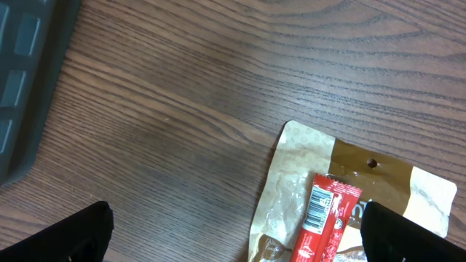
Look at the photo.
Please determine the vector pointing from the gripper's fingertips to the red wrapper, with components in cm along the camera axes (x right, y down, z forward).
=> 7.3, 1.4, 7.6
Where in 3D space is the brown snack pouch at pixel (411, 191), relative to the camera? Use the camera axes x right, y down, z forward and give the answer in cm.
=> 14.3, 4.9, 18.9
